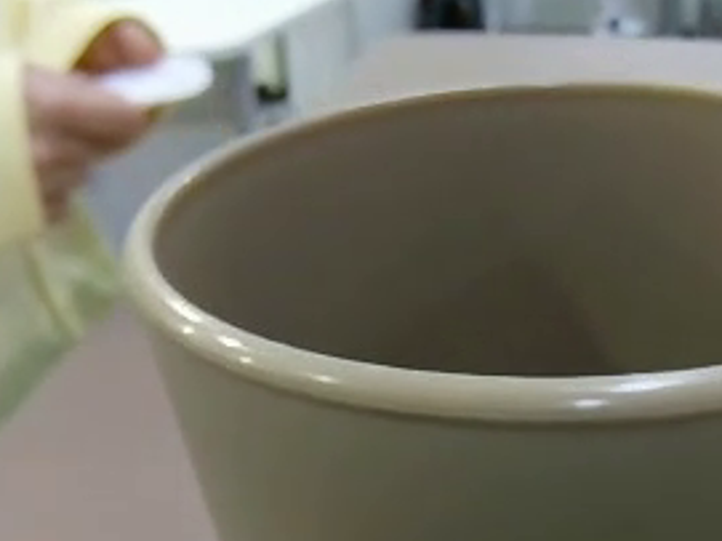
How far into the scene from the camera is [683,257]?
0.12 m

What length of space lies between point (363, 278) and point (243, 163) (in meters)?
0.02

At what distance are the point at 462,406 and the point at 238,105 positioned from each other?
1.32 meters

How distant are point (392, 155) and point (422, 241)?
0.038 feet

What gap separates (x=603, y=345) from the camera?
127 millimetres

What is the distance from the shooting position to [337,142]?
0.11 meters

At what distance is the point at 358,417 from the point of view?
0.200 ft

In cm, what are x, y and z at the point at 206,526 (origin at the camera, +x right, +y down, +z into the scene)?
(-5.0, 7.9, 29.8)

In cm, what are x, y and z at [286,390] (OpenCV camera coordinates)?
(-0.5, 0.8, 6.3)

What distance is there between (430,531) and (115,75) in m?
0.53

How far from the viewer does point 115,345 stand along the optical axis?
1.373 feet

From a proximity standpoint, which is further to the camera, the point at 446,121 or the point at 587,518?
the point at 446,121

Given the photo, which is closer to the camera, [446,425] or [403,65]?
[446,425]

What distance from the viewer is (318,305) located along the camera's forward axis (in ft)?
0.38

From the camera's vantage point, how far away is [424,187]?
0.395 feet

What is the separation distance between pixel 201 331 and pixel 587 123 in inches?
2.66

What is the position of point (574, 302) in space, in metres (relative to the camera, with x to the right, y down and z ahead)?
(0.028, 0.004, 0.126)

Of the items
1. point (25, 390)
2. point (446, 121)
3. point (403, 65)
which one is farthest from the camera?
point (403, 65)

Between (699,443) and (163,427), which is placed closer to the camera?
(699,443)

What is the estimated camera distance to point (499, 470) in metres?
0.06

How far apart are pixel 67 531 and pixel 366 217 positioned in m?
0.22

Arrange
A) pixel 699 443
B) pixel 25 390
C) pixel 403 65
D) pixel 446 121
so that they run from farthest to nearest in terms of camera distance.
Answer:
pixel 403 65 → pixel 25 390 → pixel 446 121 → pixel 699 443

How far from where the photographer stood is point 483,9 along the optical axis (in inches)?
182.50
